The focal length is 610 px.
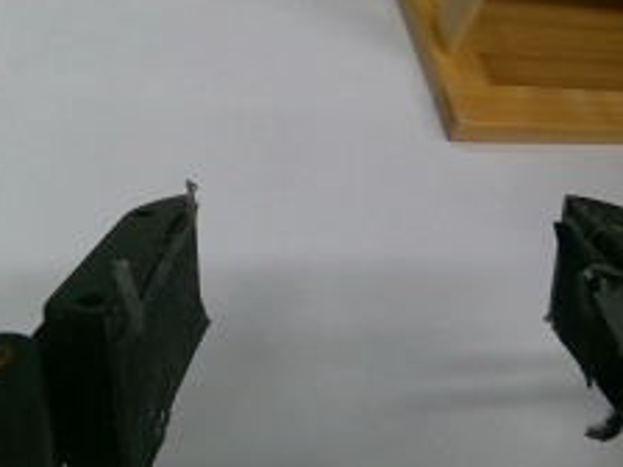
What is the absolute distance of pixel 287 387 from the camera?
156 millimetres

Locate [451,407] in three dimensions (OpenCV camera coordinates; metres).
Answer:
(0.037, 0.046, 0.162)

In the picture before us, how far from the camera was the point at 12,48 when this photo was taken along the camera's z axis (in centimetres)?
19.9

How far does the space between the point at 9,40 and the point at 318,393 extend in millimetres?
154

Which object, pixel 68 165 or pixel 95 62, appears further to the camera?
pixel 95 62

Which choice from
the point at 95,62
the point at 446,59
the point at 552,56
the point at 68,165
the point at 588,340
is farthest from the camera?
the point at 552,56

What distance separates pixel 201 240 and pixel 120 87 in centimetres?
6.4

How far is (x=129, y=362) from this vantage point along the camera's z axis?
0.074 m

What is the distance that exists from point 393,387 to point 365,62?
12.7 centimetres

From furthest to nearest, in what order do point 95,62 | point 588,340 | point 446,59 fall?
point 446,59
point 95,62
point 588,340

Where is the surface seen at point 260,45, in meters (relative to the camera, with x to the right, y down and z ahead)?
(-0.019, -0.070, 0.223)

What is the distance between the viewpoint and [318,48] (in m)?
0.228

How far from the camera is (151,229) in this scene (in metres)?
0.088

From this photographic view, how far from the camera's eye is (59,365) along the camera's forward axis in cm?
7.1

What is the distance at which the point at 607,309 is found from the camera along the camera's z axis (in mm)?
84

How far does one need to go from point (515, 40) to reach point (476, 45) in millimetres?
21

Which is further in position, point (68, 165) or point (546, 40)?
point (546, 40)

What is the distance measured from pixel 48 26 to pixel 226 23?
0.062 metres

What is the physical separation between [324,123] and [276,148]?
0.070ft

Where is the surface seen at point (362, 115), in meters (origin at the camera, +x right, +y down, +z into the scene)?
(0.018, -0.042, 0.214)

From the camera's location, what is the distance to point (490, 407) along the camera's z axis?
0.164m

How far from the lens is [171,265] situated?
0.087 meters

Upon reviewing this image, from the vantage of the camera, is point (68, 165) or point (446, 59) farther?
point (446, 59)
